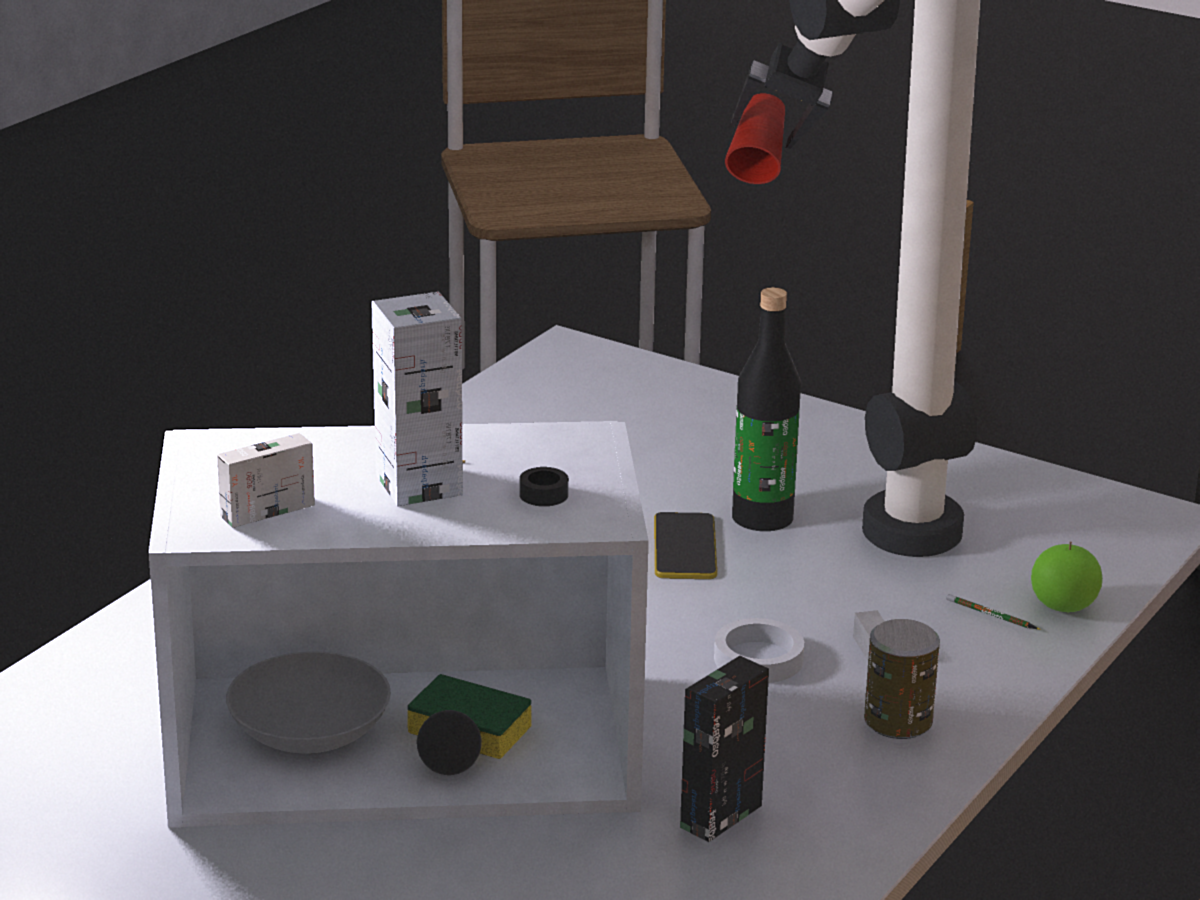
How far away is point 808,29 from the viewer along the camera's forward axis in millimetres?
3202

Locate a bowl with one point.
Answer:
[308,700]

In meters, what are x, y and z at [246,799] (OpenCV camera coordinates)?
(-0.358, 0.354, 2.703)

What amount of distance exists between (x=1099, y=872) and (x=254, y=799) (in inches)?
60.79

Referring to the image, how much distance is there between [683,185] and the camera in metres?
4.89

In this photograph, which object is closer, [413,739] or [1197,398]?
[413,739]

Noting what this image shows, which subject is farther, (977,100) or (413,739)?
(977,100)

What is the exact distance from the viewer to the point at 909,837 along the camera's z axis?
2689 mm

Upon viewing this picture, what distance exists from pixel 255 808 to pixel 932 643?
0.73 metres

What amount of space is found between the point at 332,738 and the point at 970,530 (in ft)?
3.03

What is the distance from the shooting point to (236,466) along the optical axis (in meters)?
2.56

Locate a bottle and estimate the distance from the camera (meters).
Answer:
(767,426), 3.189 meters

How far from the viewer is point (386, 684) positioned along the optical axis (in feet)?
9.24

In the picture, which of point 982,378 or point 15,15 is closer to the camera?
point 982,378

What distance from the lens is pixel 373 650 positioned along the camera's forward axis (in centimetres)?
290.7

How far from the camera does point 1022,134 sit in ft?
21.26

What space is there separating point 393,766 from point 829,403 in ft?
3.42

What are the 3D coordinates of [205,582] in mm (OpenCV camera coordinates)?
(-422, 142, 2852)

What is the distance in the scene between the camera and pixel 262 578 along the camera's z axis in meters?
2.85
